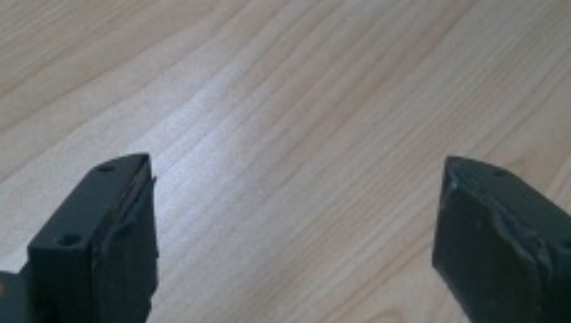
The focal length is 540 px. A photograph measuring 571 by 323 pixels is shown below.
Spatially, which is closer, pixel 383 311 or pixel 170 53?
pixel 383 311

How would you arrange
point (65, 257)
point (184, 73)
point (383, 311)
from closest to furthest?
point (65, 257), point (383, 311), point (184, 73)

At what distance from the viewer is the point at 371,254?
0.177 meters

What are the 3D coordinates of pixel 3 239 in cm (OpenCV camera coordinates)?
(-8.5, 2.3, 15.7)

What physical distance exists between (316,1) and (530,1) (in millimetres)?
96

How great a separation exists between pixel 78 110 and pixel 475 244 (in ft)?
0.444

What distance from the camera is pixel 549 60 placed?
229 millimetres

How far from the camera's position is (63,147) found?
17.3 centimetres

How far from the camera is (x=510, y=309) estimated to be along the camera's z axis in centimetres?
8.8

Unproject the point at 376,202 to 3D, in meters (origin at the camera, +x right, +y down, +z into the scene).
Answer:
(0.031, 0.014, 0.186)

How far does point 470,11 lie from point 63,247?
20.5cm

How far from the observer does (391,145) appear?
0.646 feet

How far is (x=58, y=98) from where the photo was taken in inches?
7.09

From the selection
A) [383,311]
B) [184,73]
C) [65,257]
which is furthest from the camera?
[184,73]

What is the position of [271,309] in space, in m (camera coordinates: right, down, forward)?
(-0.004, 0.046, 0.163)

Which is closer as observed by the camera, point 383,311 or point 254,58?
point 383,311

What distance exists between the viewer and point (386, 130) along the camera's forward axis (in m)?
0.199

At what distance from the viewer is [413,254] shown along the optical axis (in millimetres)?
180

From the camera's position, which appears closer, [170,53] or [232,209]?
[232,209]

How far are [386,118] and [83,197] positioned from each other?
0.439 ft

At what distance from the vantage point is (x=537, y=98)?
8.63 inches

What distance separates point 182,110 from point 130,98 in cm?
1.8
